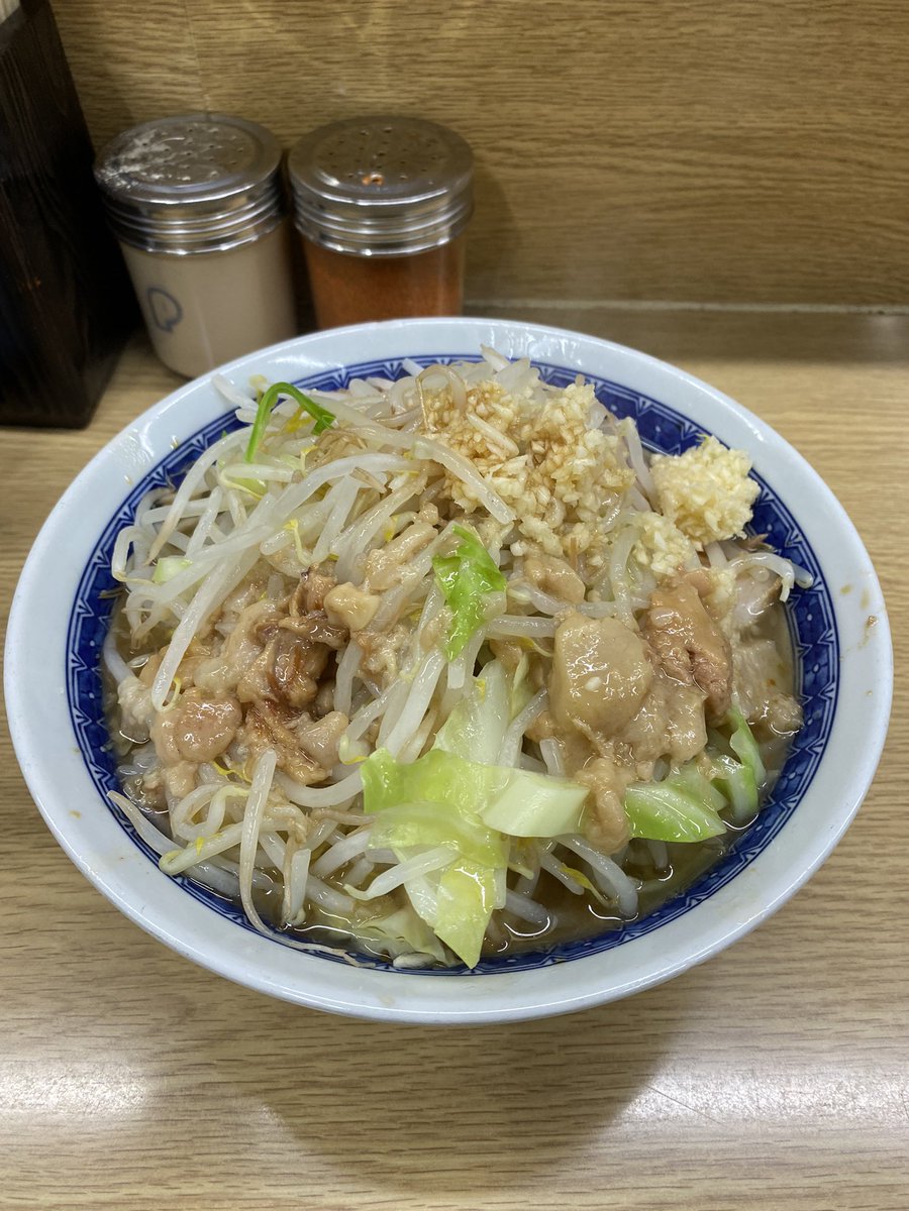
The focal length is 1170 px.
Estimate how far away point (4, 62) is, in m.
0.345
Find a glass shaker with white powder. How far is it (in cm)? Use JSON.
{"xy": [201, 235], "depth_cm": 37.1}
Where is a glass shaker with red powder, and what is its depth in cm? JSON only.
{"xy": [383, 218], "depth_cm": 36.6}
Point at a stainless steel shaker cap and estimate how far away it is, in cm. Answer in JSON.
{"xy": [192, 182], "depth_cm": 36.6}
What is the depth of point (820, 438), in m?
0.405
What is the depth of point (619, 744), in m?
0.275
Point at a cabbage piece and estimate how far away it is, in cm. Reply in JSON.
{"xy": [462, 826], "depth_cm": 26.5}
